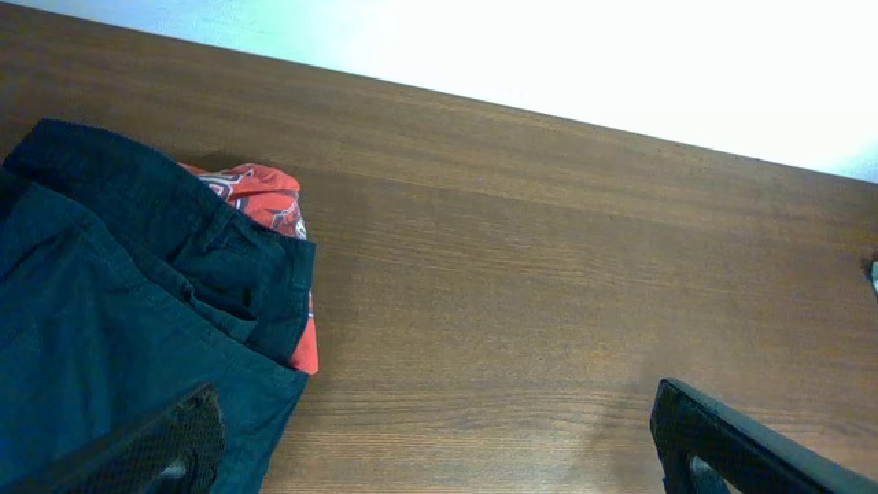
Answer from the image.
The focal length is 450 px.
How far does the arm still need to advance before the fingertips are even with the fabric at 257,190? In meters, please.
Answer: 0.331
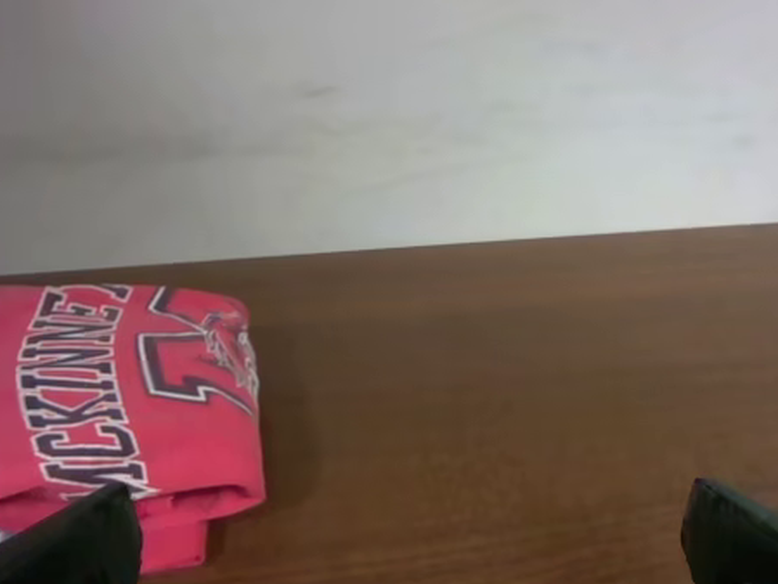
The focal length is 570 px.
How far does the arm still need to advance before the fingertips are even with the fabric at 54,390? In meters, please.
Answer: 0.166
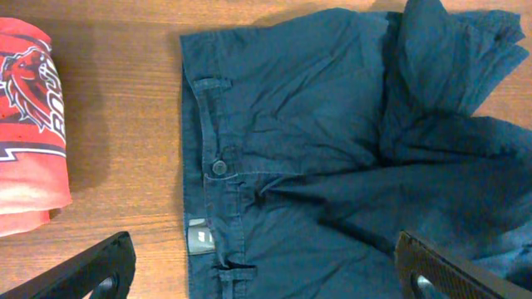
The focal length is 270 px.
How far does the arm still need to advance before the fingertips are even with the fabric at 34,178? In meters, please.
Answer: 0.137
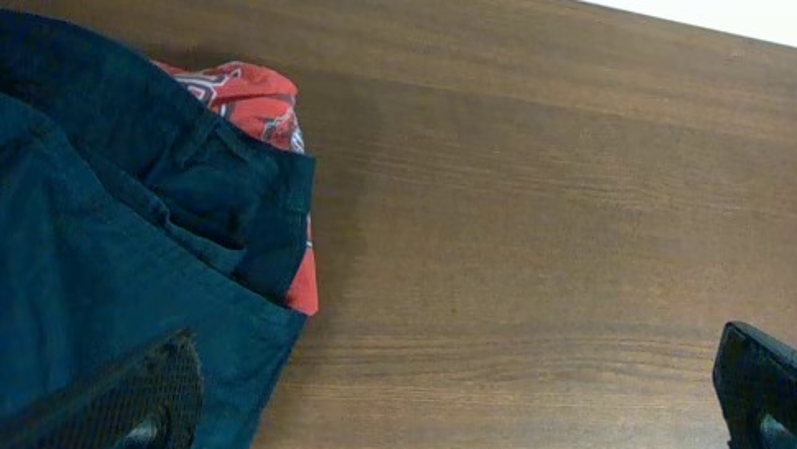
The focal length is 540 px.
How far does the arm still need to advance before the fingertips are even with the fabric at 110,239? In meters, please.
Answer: 0.185
